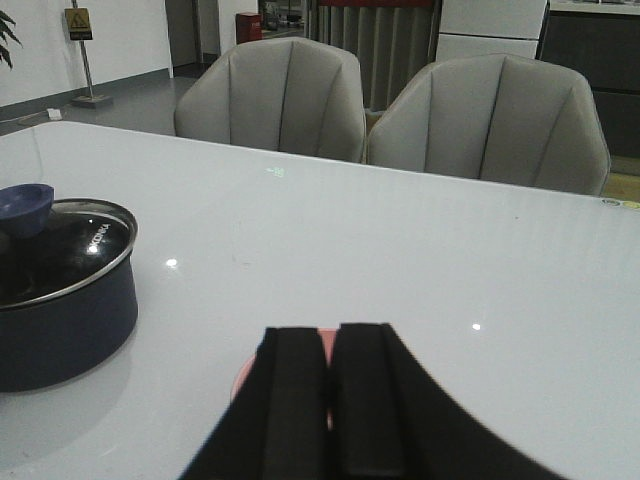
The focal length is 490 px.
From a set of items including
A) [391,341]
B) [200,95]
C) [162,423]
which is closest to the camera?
[391,341]

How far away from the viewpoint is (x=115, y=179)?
81.6 centimetres

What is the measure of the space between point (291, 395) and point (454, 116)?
1.092 metres

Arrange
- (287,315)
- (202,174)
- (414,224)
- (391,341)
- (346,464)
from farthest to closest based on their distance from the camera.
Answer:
(202,174) > (414,224) > (287,315) > (391,341) > (346,464)

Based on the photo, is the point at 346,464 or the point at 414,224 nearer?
the point at 346,464

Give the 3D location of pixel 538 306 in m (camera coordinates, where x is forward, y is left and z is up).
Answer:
(0.529, -0.230, -0.083)

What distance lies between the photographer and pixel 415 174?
869mm

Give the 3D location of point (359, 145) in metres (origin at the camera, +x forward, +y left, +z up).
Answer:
(1.085, -0.079, 0.186)

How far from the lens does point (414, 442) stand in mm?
73

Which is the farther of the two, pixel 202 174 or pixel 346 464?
pixel 202 174

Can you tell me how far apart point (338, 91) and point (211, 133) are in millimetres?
338

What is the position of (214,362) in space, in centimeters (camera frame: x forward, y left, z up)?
(43.9, 9.8, -11.9)

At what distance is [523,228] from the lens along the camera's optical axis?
2.255 feet

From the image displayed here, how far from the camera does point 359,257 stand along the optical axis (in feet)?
1.998

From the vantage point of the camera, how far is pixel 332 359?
10.7 cm

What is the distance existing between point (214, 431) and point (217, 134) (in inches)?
47.96

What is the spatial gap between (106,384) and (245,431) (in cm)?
39.0

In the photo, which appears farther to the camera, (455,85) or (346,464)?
(455,85)

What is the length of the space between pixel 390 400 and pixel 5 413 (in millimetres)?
409

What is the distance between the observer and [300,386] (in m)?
0.089

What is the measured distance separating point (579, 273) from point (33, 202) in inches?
22.84

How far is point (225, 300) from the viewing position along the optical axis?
52.2 cm

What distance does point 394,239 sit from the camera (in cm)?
65.3
